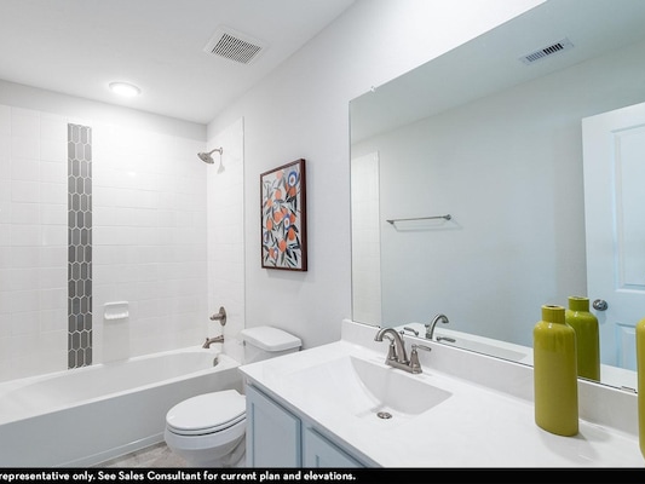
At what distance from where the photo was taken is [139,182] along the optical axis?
2.85 m

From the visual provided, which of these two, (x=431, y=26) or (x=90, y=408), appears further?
(x=90, y=408)

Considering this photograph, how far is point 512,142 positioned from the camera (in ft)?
3.70

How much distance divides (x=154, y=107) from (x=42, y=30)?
3.26 feet

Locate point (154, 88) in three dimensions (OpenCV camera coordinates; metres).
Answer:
(-1.24, -1.13, 2.48)

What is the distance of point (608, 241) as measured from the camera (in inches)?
35.9

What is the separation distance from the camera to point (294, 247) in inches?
77.0

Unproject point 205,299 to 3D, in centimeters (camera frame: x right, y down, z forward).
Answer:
(-110, 54, 318)

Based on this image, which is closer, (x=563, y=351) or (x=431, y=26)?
(x=563, y=351)

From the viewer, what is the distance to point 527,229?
1.08 metres

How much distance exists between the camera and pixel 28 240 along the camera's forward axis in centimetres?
241

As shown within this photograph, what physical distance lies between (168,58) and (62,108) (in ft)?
3.63

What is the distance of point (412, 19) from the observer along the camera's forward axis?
1.36 metres

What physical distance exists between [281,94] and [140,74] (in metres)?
0.99

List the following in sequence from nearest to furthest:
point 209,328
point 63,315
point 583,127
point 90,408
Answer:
point 583,127 → point 90,408 → point 63,315 → point 209,328

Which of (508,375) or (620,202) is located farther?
(508,375)

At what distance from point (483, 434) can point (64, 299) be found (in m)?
2.89

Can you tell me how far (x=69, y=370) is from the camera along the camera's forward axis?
252cm

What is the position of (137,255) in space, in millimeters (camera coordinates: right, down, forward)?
(-1550, 116, 2826)

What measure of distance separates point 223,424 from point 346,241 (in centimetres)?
115

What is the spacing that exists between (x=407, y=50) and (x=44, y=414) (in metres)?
2.70

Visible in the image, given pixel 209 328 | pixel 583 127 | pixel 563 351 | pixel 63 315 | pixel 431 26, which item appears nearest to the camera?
pixel 563 351

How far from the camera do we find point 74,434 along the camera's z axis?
2.02m
